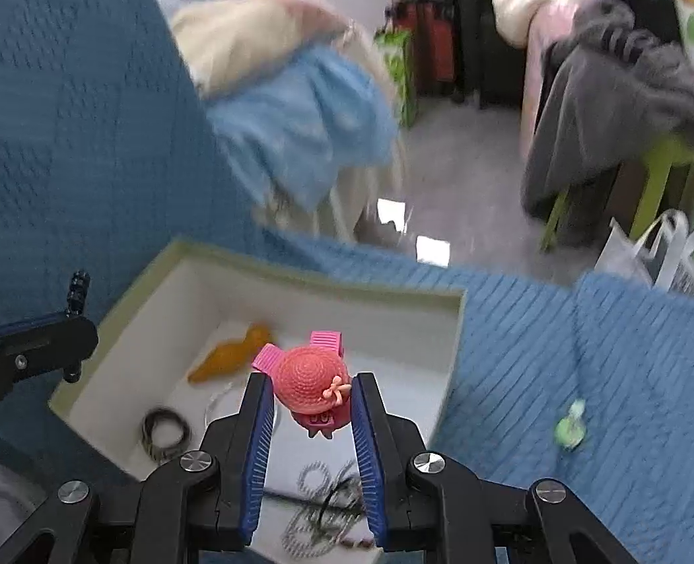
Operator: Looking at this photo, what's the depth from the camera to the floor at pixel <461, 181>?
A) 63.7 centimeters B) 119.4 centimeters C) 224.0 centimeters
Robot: B)
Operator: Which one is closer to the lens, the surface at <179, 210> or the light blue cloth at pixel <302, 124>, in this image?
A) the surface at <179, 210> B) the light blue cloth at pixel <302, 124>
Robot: A)
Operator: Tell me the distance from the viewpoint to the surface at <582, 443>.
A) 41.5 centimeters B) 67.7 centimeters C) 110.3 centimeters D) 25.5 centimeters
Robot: D)
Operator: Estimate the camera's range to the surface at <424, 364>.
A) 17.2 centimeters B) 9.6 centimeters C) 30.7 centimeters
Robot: C)
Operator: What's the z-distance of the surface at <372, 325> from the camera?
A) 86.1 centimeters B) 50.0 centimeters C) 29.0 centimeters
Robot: C)
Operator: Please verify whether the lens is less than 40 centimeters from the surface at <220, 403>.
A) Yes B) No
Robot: A)
